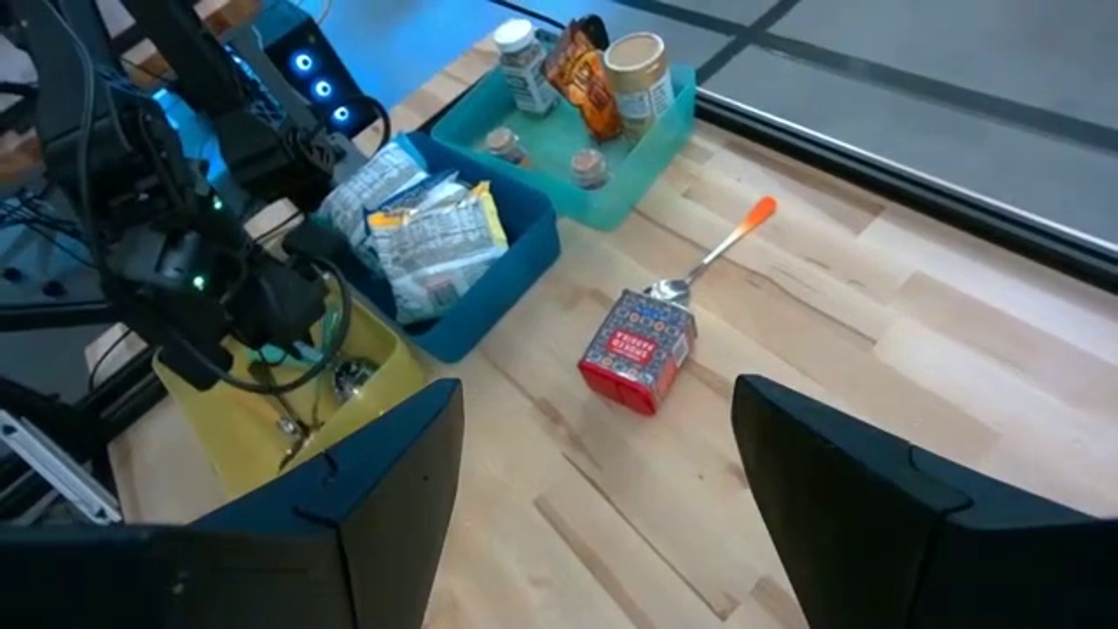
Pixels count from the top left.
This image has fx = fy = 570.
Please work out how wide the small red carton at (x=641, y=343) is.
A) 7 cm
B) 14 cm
A
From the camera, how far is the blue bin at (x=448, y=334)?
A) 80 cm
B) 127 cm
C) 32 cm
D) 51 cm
D
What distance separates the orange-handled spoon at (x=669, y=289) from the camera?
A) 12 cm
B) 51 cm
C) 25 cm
B
